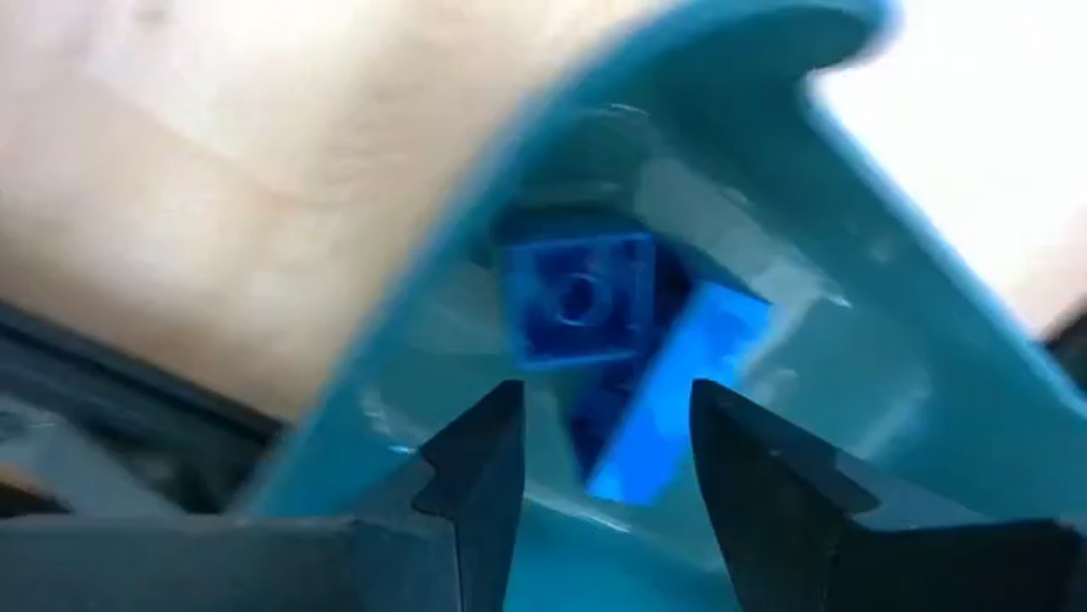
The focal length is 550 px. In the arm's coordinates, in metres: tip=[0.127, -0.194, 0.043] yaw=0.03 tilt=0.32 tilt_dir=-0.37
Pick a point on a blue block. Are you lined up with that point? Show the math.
Blue block: pixel (574, 255)
Spot straight below the gripper: (547, 326)
Gap right in the image ≈ 0.008 m
Gap up in the image ≈ 0.018 m
Image right, in the arm's axes = (cos(yaw), sin(yaw)) = (cos(0.03), sin(0.03)) = (1.000, 0.030)
Image up, in the arm's axes = (-sin(yaw), cos(yaw)) = (-0.030, 1.000)
Move = gap right * image right + gap up * image up = 0.008 * (1.000, 0.030) + 0.018 * (-0.030, 1.000) = (0.007, 0.018) m
Target = tip + move = (0.127, -0.194) + (0.007, 0.018) = (0.134, -0.176) m
Distance to move = sqrt(0.007^2 + 0.018^2) = 0.019 m
Lined up (within 0.02 m)? 0.019 < 0.02, so yes
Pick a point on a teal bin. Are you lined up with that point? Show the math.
Teal bin: pixel (688, 135)
Spot straight below the gripper: (547, 326)
Gap right in the image ≈ 0.044 m
Gap up in the image ≈ 0.043 m
Image right, in the arm's axes = (cos(yaw), sin(yaw)) = (cos(0.03), sin(0.03)) = (1.000, 0.030)
Image up, in the arm's axes = (-sin(yaw), cos(yaw)) = (-0.030, 1.000)
Move = gap right * image right + gap up * image up = 0.044 * (1.000, 0.030) + 0.043 * (-0.030, 1.000) = (0.043, 0.044) m
Target = tip + move = (0.127, -0.194) + (0.043, 0.044) = (0.170, -0.150) m
Distance to move = sqrt(0.043^2 + 0.044^2) = 0.062 m
Lined up (within 0.02 m)? 0.062 >= 0.02, so no
